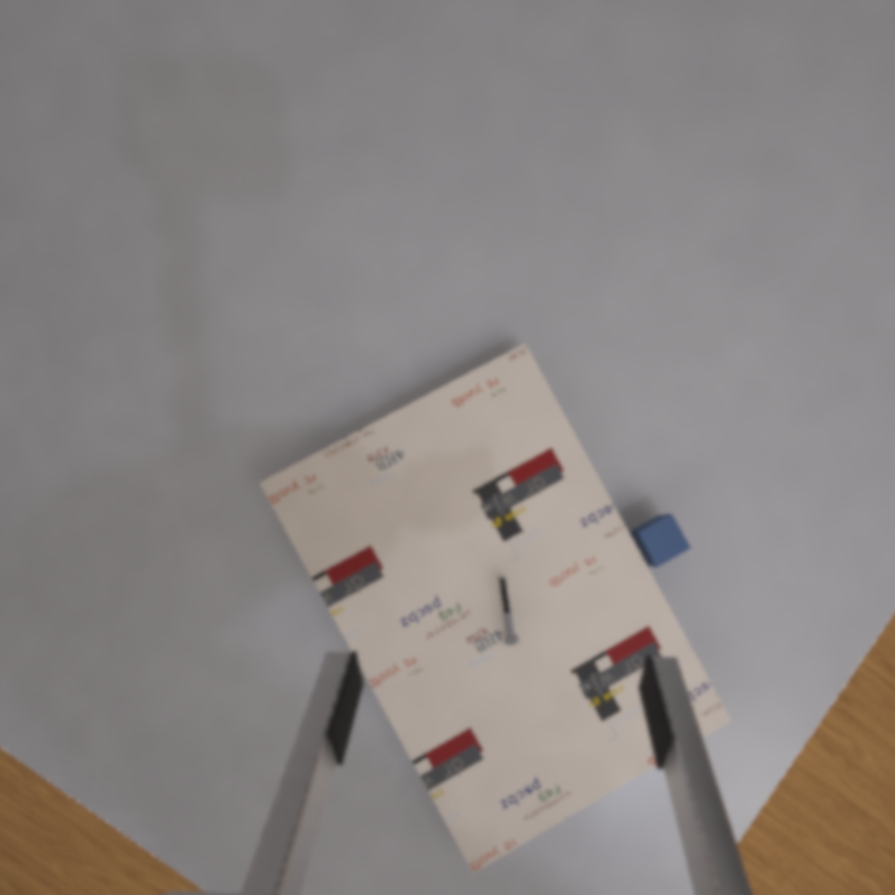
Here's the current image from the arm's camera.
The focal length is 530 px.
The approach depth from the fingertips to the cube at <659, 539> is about 11.9 cm.
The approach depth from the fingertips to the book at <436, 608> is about 9.7 cm.
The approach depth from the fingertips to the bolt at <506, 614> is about 9.3 cm.
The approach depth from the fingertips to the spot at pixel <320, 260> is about 21.7 cm.
